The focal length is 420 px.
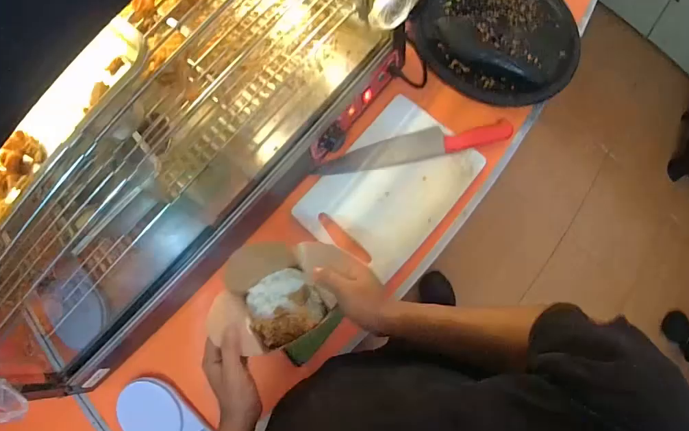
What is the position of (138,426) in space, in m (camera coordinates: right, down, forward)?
(-0.342, 0.404, 0.634)

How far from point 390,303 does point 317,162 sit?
32.0cm

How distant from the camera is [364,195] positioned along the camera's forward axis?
72.6cm

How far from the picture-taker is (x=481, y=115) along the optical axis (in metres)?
0.718

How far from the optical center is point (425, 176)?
0.723 meters

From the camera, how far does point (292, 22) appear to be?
0.644 meters

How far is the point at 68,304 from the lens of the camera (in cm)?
58.6

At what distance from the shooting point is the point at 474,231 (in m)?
1.421

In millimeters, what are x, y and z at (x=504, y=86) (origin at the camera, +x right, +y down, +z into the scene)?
(303, -218, 708)

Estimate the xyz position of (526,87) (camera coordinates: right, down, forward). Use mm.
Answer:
(347, -215, 700)

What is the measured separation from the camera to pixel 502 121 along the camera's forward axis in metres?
0.716

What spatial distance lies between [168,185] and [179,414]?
407 mm

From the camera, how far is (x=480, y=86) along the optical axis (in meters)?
0.716

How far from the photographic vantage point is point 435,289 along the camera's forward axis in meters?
1.440
